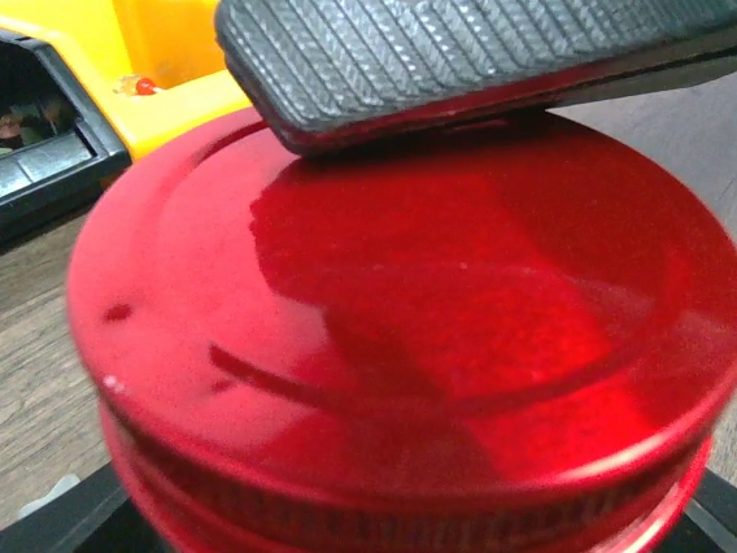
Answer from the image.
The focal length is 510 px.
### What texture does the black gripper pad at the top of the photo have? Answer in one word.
Ridged

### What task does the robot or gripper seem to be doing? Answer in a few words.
Handling a red-lidded container

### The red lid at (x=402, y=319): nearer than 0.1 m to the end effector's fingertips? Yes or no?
yes

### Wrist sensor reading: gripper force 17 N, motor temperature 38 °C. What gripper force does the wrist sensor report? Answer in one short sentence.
The gripper force is 17 N.

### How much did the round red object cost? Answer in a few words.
Can't tell from the photo.

